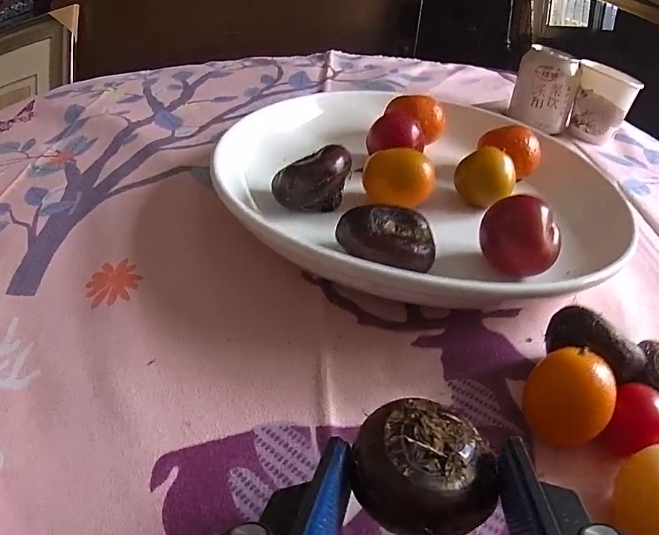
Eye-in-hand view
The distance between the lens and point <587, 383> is 13.6cm.
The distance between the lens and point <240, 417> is 15.9cm.
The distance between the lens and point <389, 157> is 24.7cm.
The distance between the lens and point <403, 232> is 20.6cm.
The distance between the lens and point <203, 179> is 29.5cm.
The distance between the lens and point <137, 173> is 30.4cm.
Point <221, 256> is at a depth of 23.1cm.
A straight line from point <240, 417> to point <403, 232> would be 10.7cm long.
